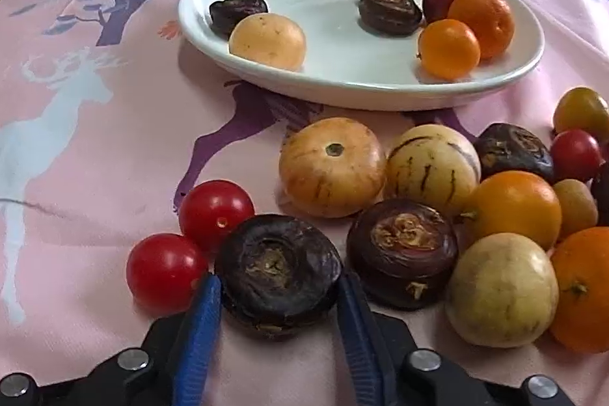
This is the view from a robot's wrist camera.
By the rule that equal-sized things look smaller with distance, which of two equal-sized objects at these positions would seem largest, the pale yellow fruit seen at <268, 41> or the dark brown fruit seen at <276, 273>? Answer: The dark brown fruit
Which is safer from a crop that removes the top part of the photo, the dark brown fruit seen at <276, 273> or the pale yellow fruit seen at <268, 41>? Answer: The dark brown fruit
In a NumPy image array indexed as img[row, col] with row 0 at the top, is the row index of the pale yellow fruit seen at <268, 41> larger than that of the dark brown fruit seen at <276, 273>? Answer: No
